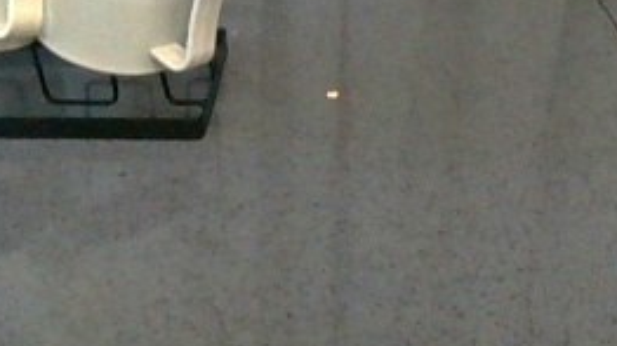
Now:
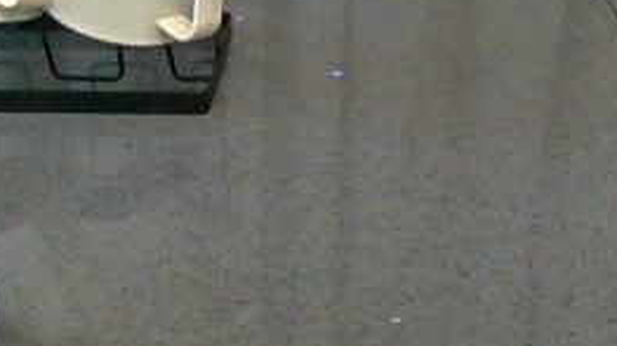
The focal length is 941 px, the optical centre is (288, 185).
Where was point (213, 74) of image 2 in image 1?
[208, 96]
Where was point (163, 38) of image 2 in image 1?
[157, 67]
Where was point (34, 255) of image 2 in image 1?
[28, 296]
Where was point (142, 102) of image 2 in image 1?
[137, 128]
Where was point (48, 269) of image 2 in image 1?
[42, 311]
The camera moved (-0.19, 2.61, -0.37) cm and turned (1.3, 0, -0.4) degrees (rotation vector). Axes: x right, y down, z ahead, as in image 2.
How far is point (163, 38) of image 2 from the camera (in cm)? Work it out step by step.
Same point in image 1: (157, 67)
Lens distortion: small
Without the rotation = (157, 67) rotated by (-1.3, 0, 0.4) degrees = (158, 88)
Parallax in y = 88 - 38 = 50 px
Pixels from centre = 88 - 185 = -97 px
Depth = (focal length * move down - pixels from centre * move ahead) / parallax = (941 * 2.61 - (-97) * (-0.37)) / 50 = (2456.01 - 35.89) / 50 = 2420.12 / 50 = 48.4 cm
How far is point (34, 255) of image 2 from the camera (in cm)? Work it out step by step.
Same point in image 1: (28, 296)
Lens distortion: small
Without the rotation = (28, 296) rotated by (-1.3, 0, 0.4) degrees = (26, 316)
Parallax in y = 316 - 255 = 61 px
Pixels from centre = 316 - 185 = 131 px
Depth = (focal length * move down - pixels from centre * move ahead) / parallax = (941 * 2.61 - 131 * (-0.37)) / 61 = (2456.01 - (-48.47)) / 61 = 2504.48 / 61 = 41.1 cm
